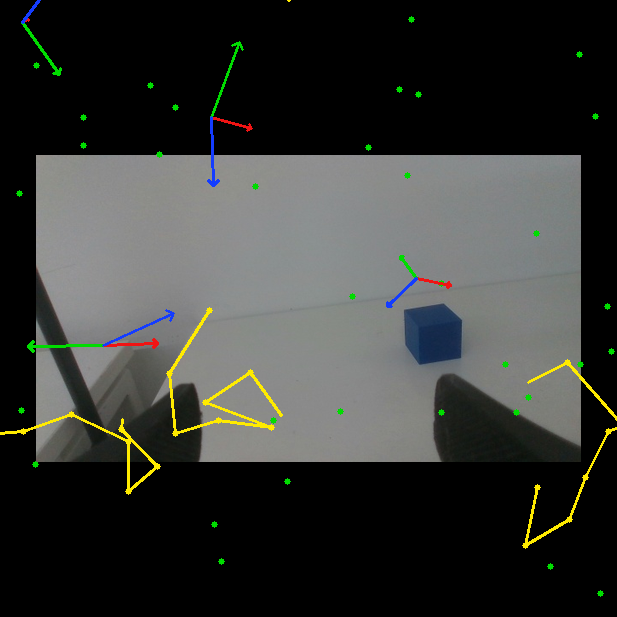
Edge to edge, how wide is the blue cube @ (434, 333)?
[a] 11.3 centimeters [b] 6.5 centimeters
[b]
